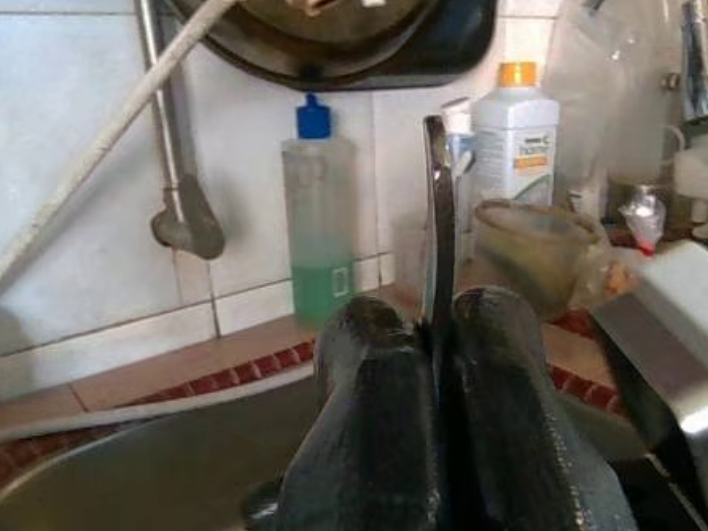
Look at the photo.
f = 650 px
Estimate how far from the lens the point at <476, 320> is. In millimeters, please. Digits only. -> 89
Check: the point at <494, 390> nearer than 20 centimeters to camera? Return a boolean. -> True
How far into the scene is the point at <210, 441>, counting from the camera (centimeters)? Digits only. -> 50.5
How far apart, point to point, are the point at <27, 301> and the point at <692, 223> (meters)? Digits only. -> 0.817
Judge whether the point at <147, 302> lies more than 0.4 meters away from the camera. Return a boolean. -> True
